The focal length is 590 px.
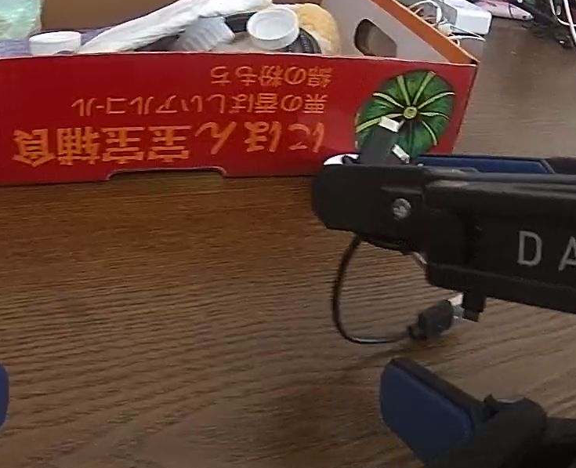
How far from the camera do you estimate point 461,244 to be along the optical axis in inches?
4.39

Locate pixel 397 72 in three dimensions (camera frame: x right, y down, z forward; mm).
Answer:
(57, -81, 286)

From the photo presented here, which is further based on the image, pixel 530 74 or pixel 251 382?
pixel 530 74

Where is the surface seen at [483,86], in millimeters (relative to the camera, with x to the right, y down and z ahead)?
(175, -126, 485)

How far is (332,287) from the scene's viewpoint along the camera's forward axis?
0.813ft

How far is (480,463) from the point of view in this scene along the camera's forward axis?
0.254 feet

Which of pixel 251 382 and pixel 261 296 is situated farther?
pixel 261 296

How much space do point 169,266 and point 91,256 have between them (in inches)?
1.34

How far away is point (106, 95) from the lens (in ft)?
0.825

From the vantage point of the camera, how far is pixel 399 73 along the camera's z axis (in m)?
0.287

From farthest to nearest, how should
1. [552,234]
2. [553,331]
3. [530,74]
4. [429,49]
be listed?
[530,74] > [429,49] > [553,331] > [552,234]

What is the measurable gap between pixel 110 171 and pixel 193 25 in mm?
98

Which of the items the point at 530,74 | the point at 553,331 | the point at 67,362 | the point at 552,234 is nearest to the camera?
the point at 552,234

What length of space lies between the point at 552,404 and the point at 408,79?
0.172 meters

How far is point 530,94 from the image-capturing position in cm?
49.2

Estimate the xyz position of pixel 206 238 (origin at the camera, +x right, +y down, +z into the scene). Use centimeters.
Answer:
(-3.7, 0.2, 26.2)

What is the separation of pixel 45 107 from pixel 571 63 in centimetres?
59.7

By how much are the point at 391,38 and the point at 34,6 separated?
9.93 inches

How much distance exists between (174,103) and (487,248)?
19.1 cm

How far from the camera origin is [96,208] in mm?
266

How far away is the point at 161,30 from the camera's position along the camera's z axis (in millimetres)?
269

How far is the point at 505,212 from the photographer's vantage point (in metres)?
0.104
